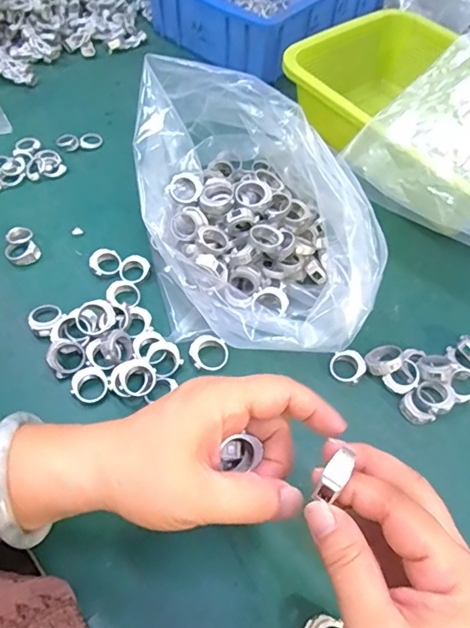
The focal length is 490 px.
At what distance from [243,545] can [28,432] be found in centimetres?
14.9

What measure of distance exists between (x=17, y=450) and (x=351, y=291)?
0.22m

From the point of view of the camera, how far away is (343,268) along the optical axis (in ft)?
1.08

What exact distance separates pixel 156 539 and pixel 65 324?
17.0 centimetres

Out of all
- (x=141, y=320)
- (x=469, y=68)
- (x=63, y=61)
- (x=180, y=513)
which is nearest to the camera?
(x=180, y=513)

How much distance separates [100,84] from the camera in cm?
56.5

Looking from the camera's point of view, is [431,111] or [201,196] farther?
[431,111]

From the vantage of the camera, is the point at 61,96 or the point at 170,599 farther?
the point at 61,96

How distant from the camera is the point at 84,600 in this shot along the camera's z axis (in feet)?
0.93

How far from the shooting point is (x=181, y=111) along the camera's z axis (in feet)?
1.36

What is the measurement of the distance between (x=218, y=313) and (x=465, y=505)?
0.695ft

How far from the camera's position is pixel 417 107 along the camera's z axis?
44.2cm

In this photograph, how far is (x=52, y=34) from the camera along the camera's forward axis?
0.59 m

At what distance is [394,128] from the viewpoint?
42.5 centimetres

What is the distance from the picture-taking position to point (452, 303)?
423 millimetres

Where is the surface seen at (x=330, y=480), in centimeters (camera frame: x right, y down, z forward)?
(4.2, 7.3, 21.5)

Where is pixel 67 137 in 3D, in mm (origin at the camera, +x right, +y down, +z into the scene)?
(-173, -181, 503)

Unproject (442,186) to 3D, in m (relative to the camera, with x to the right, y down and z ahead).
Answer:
(0.165, -0.101, 0.388)

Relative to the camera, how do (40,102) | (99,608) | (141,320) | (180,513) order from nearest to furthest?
(180,513) < (99,608) < (141,320) < (40,102)

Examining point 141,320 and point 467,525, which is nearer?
point 467,525

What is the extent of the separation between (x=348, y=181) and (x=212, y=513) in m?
0.23

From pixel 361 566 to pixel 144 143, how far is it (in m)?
0.32

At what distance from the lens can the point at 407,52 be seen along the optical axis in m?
0.56
